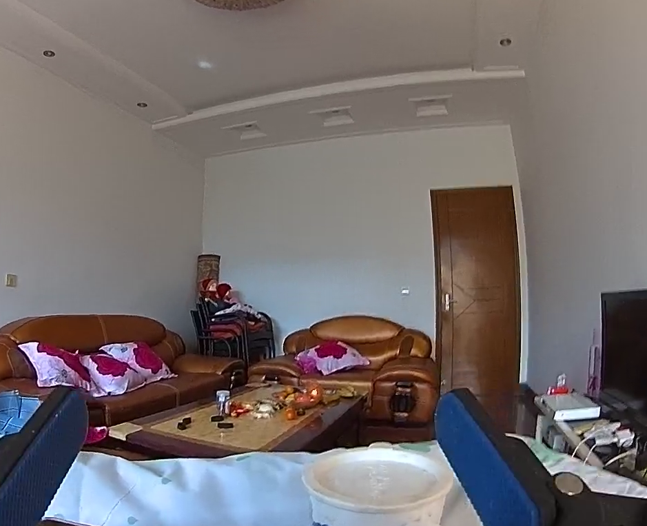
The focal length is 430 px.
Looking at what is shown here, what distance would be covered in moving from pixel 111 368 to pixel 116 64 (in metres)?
2.372

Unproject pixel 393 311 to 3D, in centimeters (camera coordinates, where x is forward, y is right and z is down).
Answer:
(424.6, 71.8, 49.0)

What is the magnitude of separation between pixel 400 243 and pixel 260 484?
4124 mm

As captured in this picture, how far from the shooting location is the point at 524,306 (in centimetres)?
398.9

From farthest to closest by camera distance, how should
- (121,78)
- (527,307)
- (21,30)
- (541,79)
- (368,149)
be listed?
(368,149) → (527,307) → (121,78) → (541,79) → (21,30)

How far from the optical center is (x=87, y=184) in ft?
10.329

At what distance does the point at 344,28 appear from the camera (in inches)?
108.03

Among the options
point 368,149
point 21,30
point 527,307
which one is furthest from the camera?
point 368,149

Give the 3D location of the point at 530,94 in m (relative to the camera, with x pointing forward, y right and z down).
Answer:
(3.159, 1.838, -1.430)

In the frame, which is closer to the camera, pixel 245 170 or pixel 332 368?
pixel 332 368

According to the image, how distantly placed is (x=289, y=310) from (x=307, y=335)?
0.579 m

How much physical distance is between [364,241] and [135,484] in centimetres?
417.7

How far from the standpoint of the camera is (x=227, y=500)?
0.303 metres

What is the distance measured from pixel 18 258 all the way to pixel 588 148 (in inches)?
151.97

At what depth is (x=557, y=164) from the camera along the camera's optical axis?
2798 millimetres

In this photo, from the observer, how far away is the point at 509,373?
3.938 metres

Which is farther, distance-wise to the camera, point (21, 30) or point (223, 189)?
point (223, 189)

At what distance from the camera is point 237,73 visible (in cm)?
330.1

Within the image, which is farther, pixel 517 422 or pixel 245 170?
pixel 245 170

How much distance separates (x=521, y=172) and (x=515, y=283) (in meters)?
1.123

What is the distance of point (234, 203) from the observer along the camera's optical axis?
4.820 metres

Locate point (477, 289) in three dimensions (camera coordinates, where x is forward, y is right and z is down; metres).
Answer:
(4.128, 1.577, 0.266)

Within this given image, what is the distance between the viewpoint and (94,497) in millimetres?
277
